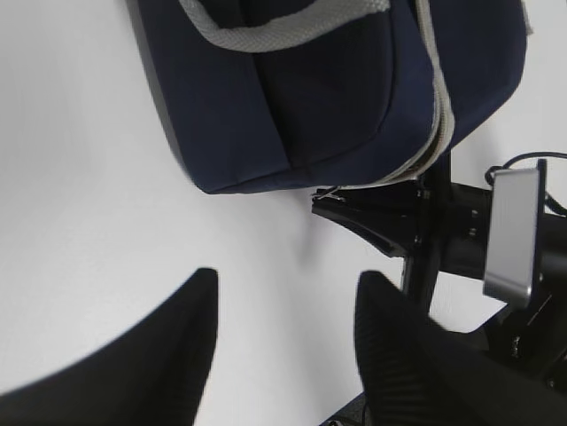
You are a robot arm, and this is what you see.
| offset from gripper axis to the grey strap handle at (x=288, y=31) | left by 0.001 meters, up by 0.072 meters |
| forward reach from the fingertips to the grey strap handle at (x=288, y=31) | 0.111 meters |
